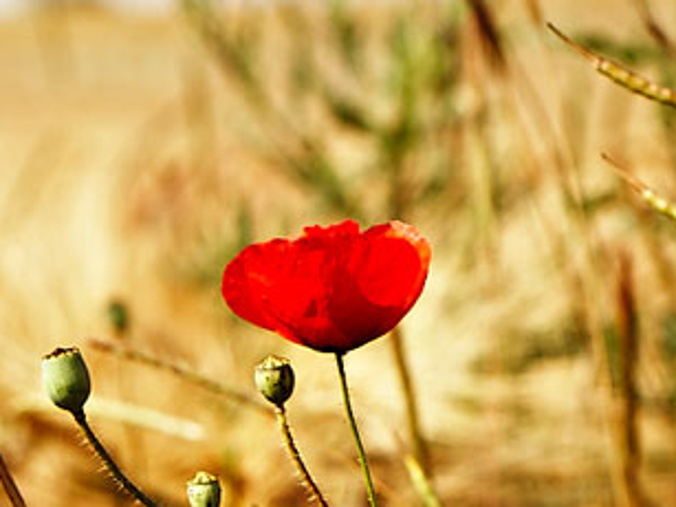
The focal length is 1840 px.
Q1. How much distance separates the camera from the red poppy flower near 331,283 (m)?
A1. 0.510 m

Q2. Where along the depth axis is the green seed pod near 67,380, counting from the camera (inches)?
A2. 19.9 in

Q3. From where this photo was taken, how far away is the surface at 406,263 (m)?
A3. 0.516 m

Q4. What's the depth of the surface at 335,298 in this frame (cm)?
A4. 50.8 cm

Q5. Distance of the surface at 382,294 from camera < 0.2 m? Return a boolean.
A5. false

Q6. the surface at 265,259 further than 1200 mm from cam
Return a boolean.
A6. false

